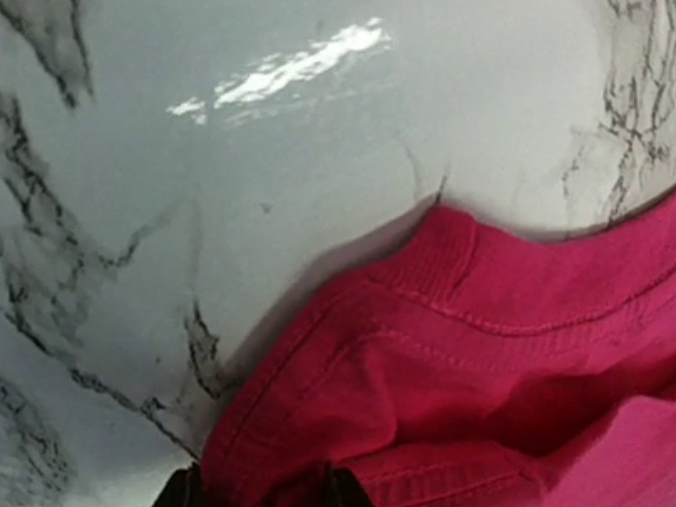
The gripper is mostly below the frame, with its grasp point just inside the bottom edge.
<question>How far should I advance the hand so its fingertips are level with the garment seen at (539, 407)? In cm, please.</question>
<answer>3.1 cm.</answer>
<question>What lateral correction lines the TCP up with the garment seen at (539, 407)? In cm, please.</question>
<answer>7.1 cm to the right.</answer>
